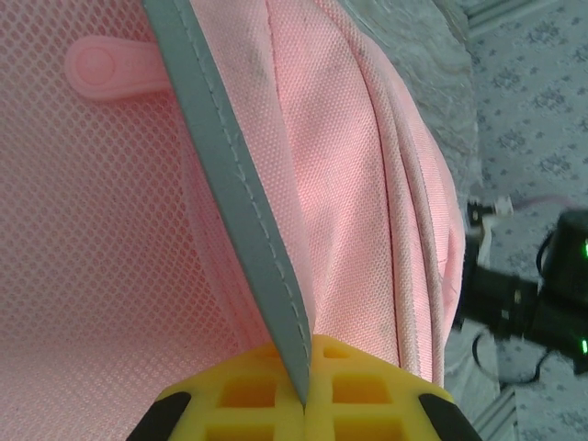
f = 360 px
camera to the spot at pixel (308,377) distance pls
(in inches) ~2.7 inches
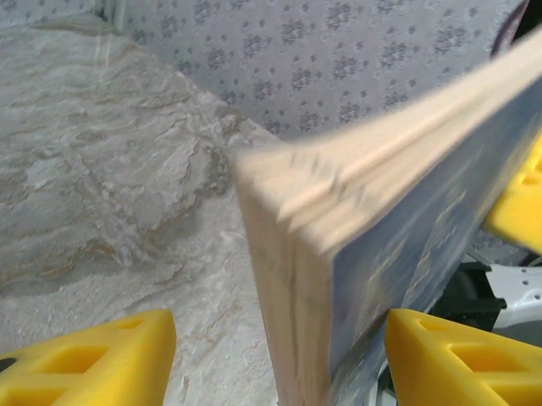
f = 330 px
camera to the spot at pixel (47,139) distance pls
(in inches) ~16.5 inches
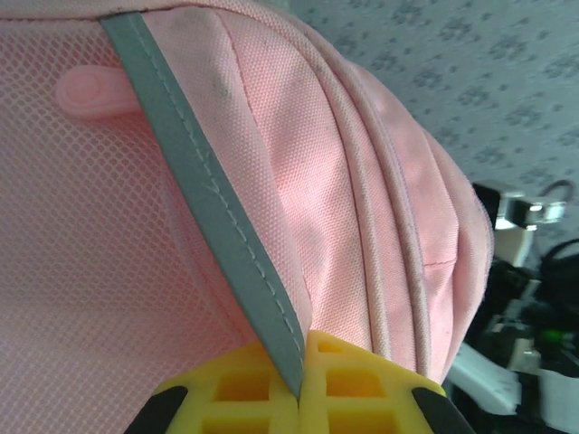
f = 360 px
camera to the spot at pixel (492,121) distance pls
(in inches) ~24.6 inches
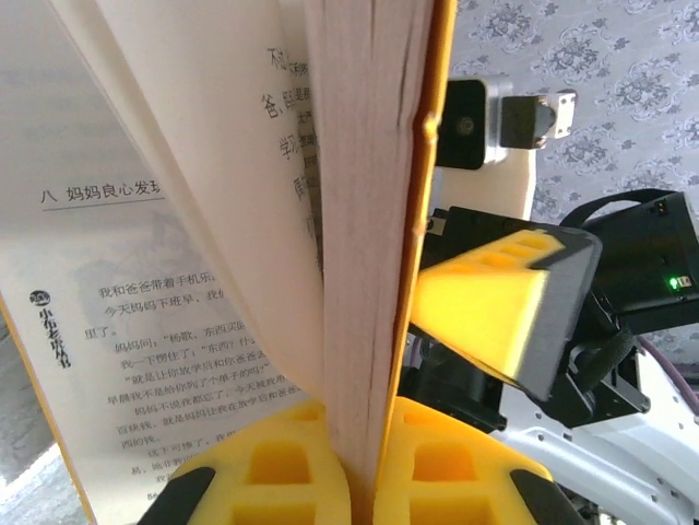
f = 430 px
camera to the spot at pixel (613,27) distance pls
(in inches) ~18.5 inches
